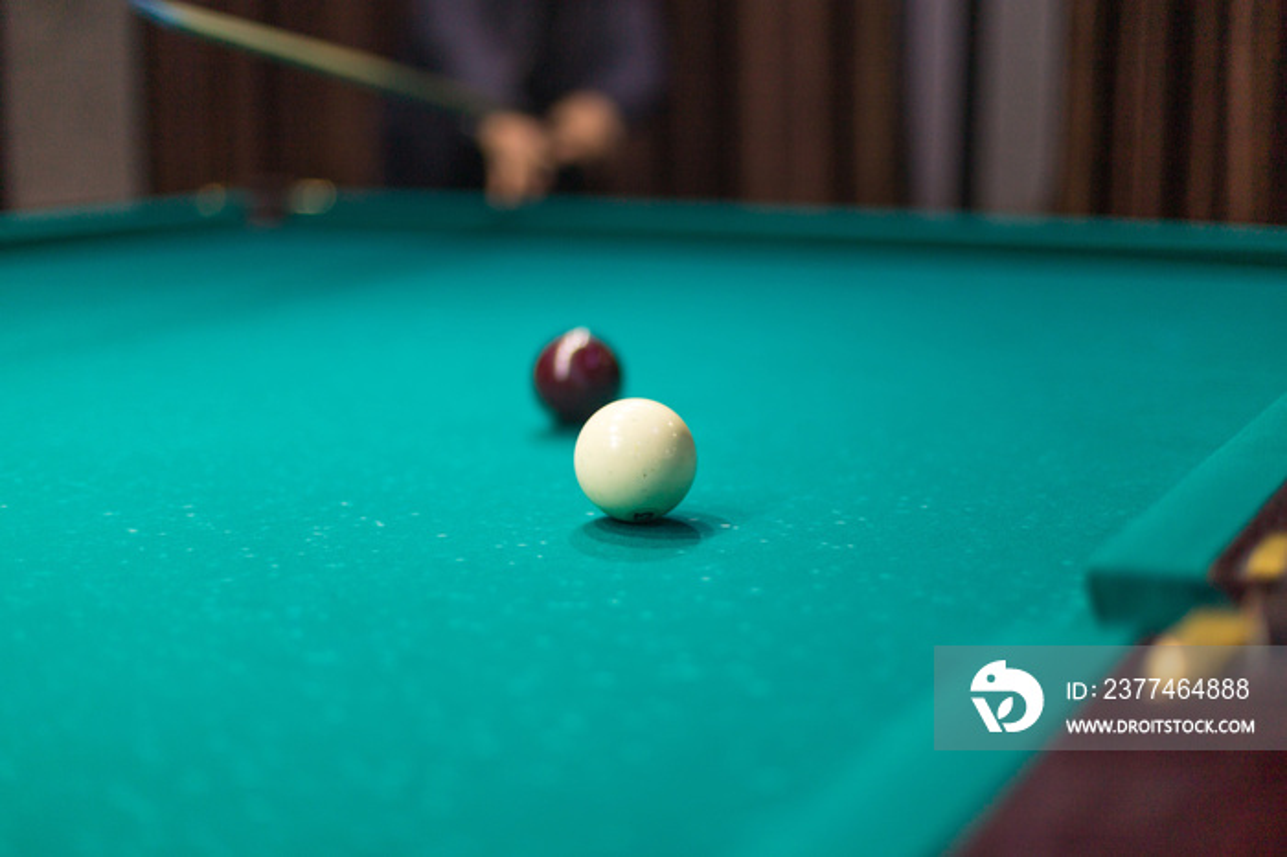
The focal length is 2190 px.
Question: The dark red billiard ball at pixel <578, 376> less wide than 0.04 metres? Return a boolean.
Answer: false

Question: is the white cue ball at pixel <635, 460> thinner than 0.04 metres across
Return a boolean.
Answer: false

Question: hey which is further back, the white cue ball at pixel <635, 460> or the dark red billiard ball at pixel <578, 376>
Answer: dark red billiard ball

